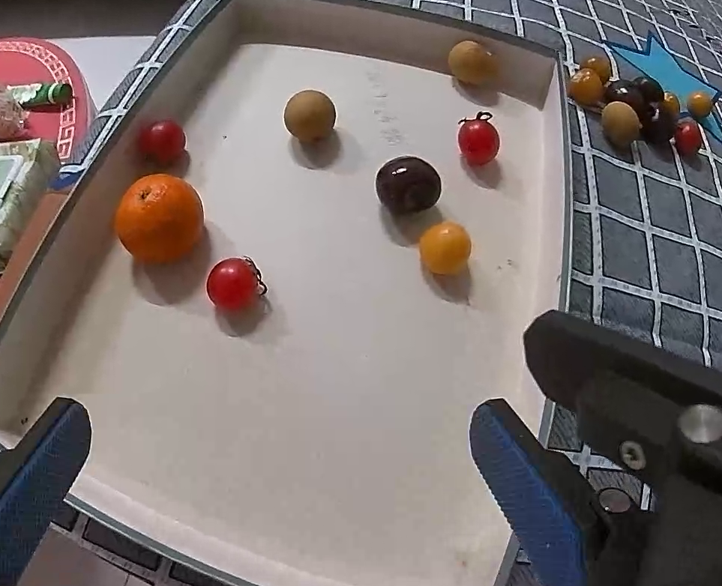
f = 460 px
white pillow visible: no
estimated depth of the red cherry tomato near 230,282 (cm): 17.4
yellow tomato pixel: 446,248
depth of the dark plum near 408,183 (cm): 19.2
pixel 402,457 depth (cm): 17.0
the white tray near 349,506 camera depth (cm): 16.1
